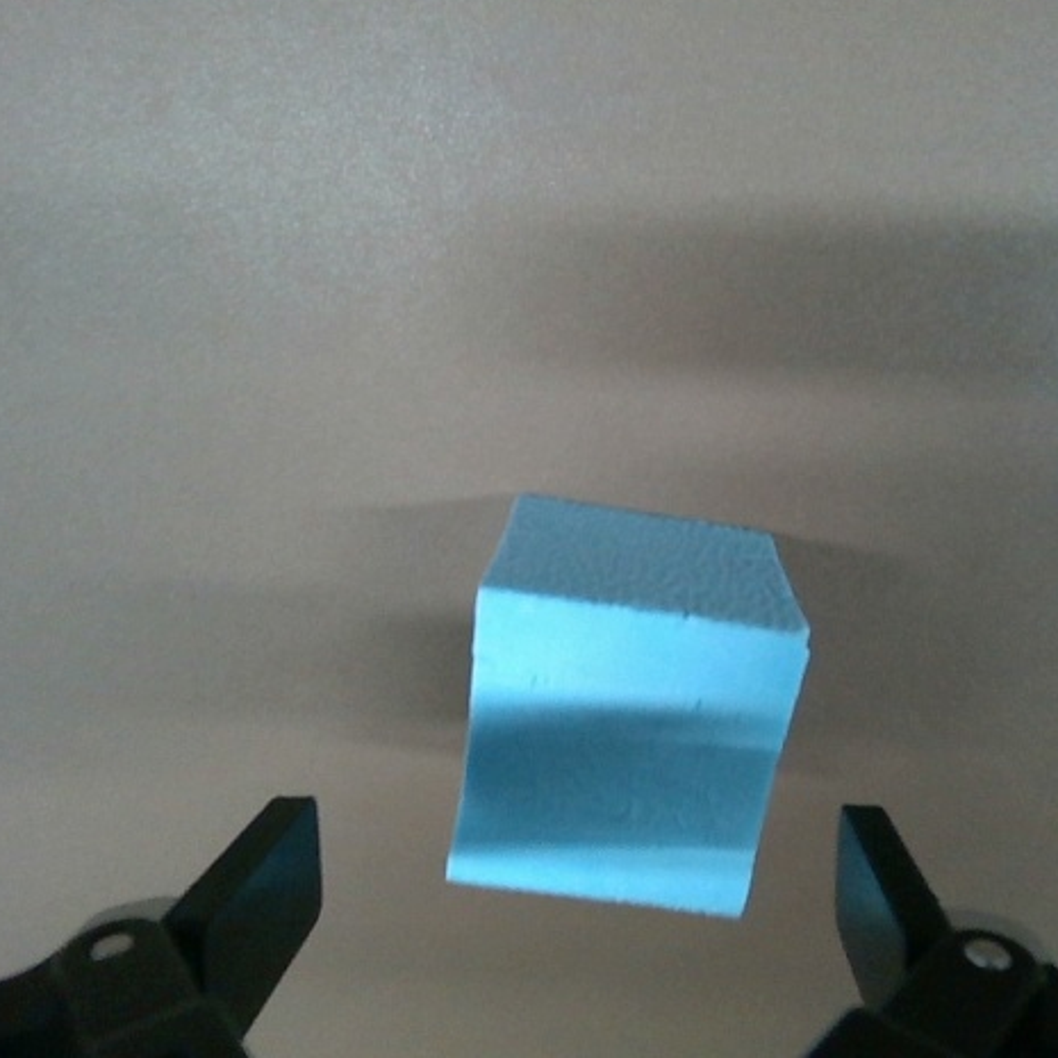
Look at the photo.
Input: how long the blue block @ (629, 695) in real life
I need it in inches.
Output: Approx. 3.1 inches
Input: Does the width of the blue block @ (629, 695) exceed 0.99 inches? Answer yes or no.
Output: Yes
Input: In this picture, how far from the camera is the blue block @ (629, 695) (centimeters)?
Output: Approx. 14.8 centimeters
